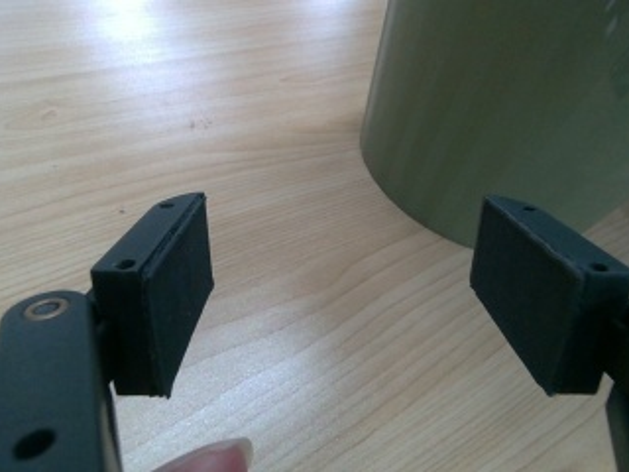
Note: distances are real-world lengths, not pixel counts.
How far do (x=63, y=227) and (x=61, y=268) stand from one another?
0.025m

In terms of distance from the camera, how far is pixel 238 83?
310mm

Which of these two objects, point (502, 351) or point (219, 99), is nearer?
point (502, 351)

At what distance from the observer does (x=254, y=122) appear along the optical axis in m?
0.285

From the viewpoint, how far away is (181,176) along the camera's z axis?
246mm

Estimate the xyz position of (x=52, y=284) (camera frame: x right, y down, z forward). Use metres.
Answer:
(-0.119, 0.022, 0.193)

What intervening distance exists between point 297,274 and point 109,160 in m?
0.128

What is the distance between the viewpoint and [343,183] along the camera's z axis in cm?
26.4

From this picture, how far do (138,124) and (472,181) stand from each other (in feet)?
0.658

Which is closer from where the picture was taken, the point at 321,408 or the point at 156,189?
the point at 321,408

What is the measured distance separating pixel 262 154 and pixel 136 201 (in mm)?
81

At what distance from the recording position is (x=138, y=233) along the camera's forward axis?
0.086 metres

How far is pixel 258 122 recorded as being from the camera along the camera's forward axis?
0.286m

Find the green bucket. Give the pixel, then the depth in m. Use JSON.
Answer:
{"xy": [533, 101], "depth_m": 0.170}

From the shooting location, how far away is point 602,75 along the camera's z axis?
6.05 inches

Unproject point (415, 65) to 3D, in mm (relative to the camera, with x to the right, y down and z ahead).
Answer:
(48, -81, 201)

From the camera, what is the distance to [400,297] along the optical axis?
0.220 meters

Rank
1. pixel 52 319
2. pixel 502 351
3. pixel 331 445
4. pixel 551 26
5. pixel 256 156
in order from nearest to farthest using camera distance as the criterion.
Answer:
pixel 52 319 < pixel 551 26 < pixel 331 445 < pixel 502 351 < pixel 256 156
